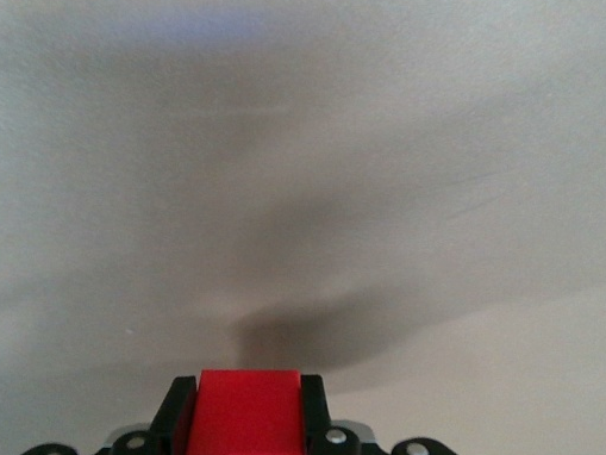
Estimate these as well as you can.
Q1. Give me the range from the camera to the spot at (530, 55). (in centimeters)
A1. 13.6 centimeters.

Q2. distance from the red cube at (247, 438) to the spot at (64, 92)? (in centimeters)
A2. I'd say 11.3 centimeters.

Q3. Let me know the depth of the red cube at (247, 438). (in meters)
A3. It's 0.134 meters away.

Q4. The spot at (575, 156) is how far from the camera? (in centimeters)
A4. About 15.2 centimeters from the camera.

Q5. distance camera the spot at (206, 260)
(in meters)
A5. That's 0.157 meters.

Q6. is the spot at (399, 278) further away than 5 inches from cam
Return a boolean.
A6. true

